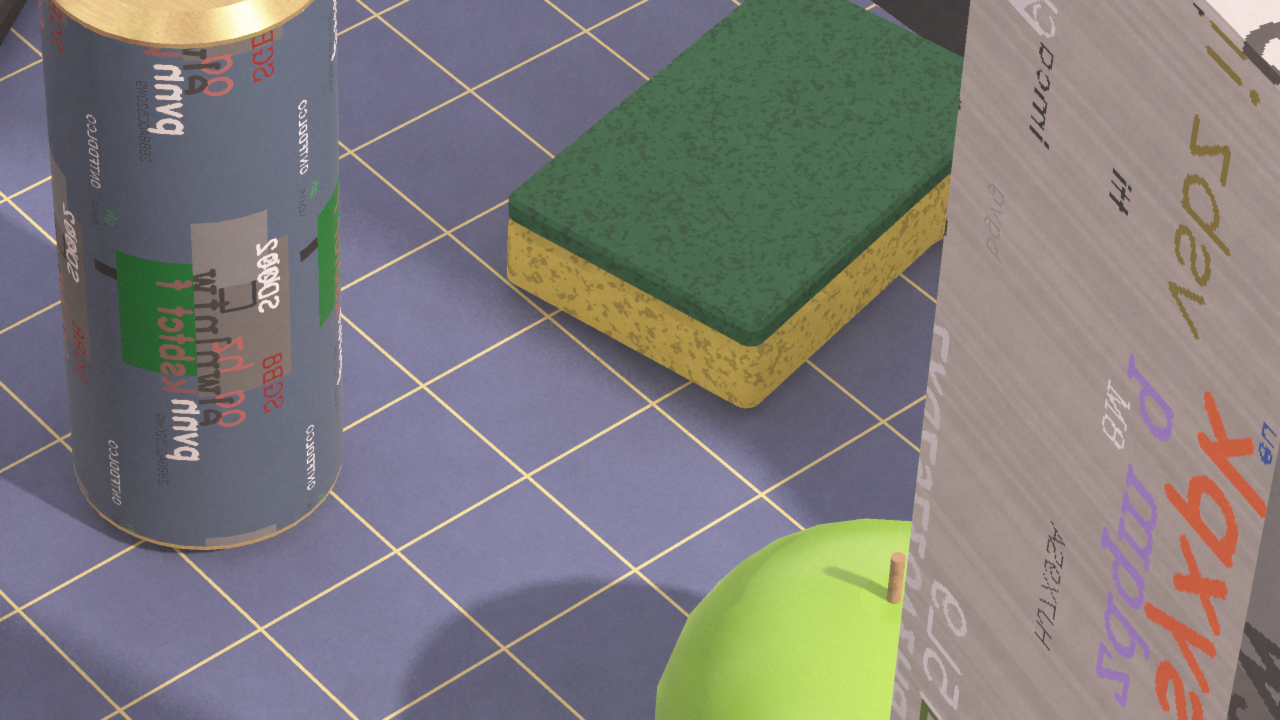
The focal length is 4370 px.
Prompt: Determine the distance from point (1278, 637) to the sponge at (748, 193).
Response: Around 385 mm.

Prompt: Point (51, 147) or point (473, 180): which one is farther away from the camera?
Response: Point (473, 180).

Prompt: Looking at this photo, what's the depth of the sponge at (748, 193)?
Response: Around 894 mm.

Prompt: Give me the range from the camera to point (209, 370).
Response: Around 811 mm.

Prompt: Okay, point (84, 93) versus point (1278, 637): which one's closer to the camera?
Response: Point (1278, 637).

Prompt: what's the real distance point (347, 440) to point (209, 370)
Response: Around 67 mm.

